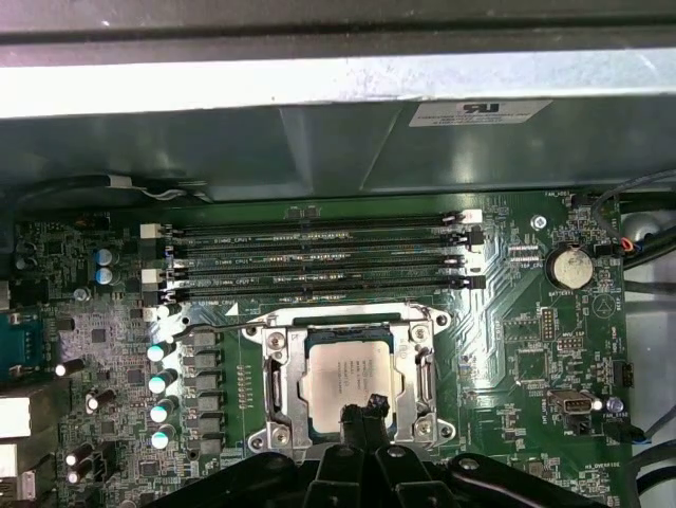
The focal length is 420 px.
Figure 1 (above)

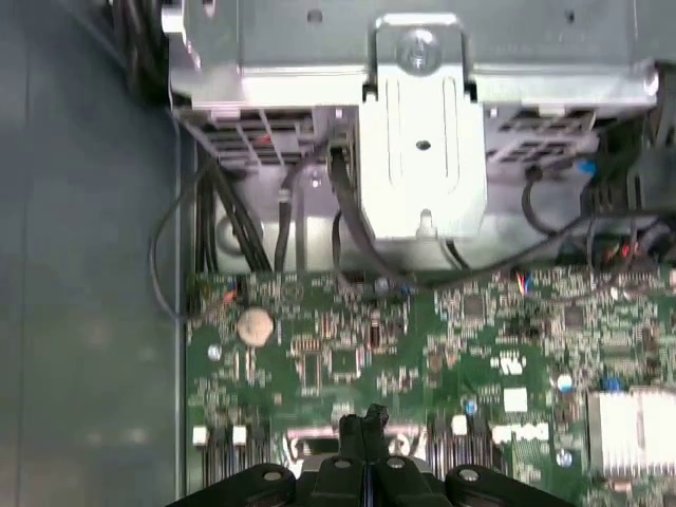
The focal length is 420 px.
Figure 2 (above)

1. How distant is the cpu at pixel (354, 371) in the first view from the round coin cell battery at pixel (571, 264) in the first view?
4.7 inches
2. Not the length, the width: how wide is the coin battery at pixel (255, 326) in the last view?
0.8 inches
